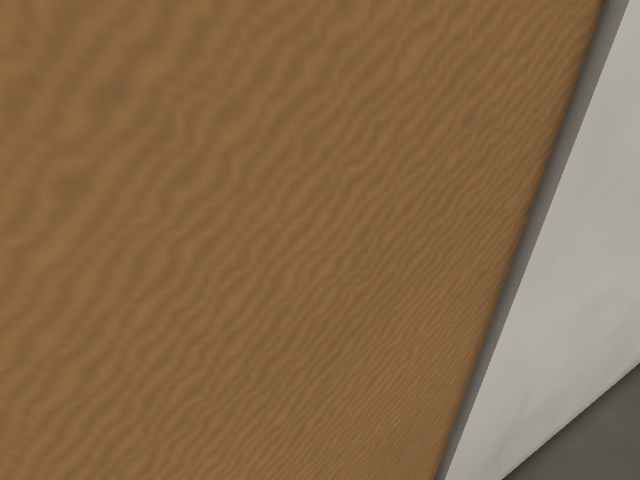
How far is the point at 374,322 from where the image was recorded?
44.0cm

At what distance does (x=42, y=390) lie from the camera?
266mm

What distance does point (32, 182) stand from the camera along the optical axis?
20.8cm

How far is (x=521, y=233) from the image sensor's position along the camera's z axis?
1.737 ft

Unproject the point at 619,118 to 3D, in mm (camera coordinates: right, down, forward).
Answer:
(328, -133, 481)

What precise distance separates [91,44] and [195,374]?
0.768ft

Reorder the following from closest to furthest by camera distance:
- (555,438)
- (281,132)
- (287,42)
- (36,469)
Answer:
(287,42) → (281,132) → (36,469) → (555,438)

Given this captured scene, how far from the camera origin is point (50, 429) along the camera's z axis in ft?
0.928

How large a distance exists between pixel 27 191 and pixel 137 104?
0.066m

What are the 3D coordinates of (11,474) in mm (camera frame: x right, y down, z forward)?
(-199, 151, 283)

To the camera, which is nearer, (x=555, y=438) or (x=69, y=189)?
(x=69, y=189)

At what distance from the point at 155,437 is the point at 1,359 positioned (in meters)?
0.142

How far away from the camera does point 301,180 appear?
299 millimetres

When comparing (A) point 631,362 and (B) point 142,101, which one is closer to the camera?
(B) point 142,101

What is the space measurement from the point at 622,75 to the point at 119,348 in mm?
513

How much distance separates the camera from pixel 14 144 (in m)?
0.196

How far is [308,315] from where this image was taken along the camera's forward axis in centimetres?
37.5

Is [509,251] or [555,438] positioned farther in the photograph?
[555,438]

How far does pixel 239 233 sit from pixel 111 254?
0.258 feet

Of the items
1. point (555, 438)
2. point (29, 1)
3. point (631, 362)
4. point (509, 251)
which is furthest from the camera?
point (631, 362)

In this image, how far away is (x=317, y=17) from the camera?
0.813ft

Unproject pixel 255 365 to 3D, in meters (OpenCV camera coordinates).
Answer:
(-0.054, 0.105, 0.368)

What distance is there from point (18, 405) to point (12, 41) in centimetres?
20.5
